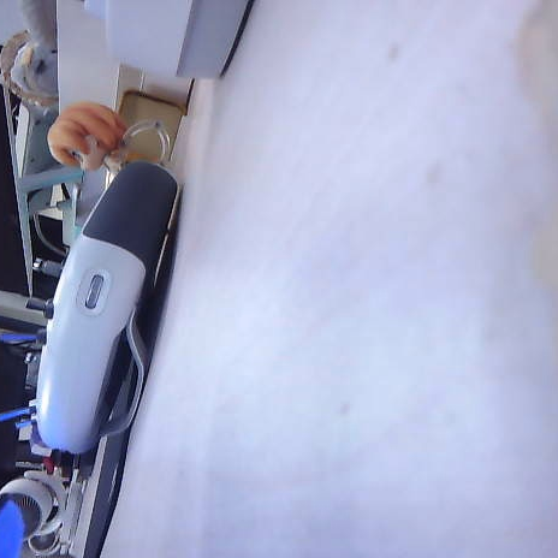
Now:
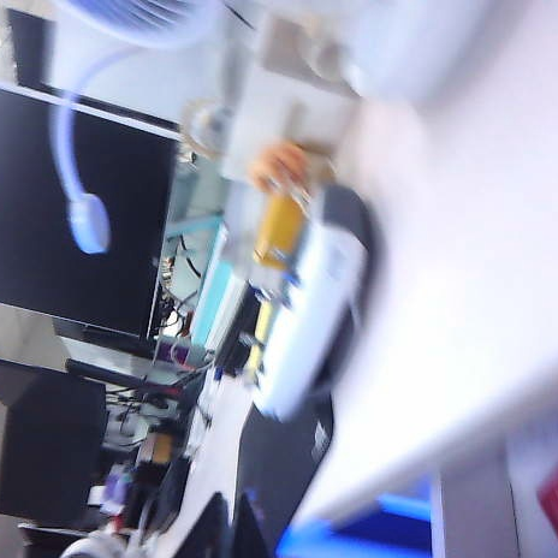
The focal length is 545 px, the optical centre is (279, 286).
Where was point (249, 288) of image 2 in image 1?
hidden
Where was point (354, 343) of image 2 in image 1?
[141, 382]
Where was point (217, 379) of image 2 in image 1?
hidden
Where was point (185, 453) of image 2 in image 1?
hidden
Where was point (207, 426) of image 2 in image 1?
hidden
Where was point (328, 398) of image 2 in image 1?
[129, 436]
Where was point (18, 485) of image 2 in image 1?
out of view
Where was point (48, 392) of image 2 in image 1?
out of view
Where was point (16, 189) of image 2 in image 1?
out of view
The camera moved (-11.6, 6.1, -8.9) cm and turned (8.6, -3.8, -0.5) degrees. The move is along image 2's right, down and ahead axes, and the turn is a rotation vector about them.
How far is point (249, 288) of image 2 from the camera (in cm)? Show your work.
Same point in image 1: hidden, so can't triangulate
Depth: about 77.9 cm
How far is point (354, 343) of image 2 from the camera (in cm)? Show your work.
Same point in image 1: (141, 382)
Lens distortion: small
With the camera's turn undone = (141, 382) rotated by (-8.6, 3.8, 0.5) degrees = (173, 466)
Shift in x = 173 - 354 = -181 px
Pixels from centre = 173 - 279 = -106 px
Depth = (focal length * move right - pixels from centre * move ahead) / shift = (545 * (-11.6) - (-106) * (-8.9)) / (-181) = (-6322 - 943.4) / (-181) = -7265.4 / (-181) = 40.1 cm
